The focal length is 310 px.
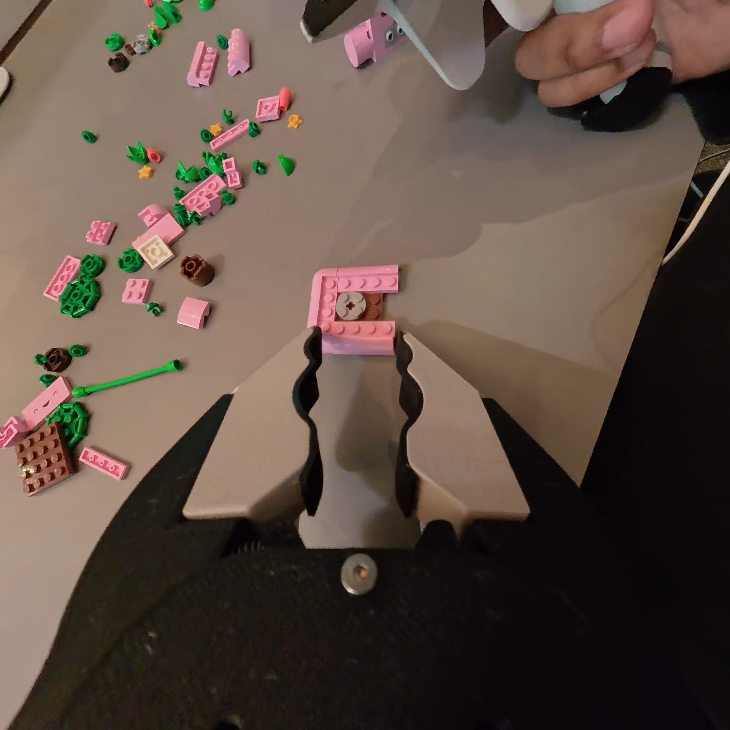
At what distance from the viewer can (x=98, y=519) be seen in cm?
16.4

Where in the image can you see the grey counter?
(493, 205)

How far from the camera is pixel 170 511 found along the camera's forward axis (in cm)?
6.3

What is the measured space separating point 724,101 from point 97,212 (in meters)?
0.379

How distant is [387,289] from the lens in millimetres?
159

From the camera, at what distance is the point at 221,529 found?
0.197 ft

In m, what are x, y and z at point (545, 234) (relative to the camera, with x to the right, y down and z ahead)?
(0.091, -0.066, 0.154)

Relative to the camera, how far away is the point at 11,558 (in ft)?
0.554

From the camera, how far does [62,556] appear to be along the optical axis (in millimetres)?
163

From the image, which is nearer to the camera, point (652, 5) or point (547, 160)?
point (652, 5)

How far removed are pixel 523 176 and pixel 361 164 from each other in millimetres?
93

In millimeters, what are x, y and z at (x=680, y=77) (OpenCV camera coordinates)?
(152, -138, 147)

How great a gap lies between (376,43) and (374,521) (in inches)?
11.14

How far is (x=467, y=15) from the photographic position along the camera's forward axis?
0.126 metres

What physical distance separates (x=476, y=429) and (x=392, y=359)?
7.6cm

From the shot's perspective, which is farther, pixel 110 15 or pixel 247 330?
pixel 110 15

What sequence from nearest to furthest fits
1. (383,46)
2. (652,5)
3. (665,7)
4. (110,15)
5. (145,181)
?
(652,5) → (665,7) → (383,46) → (145,181) → (110,15)

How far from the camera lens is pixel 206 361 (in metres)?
0.176
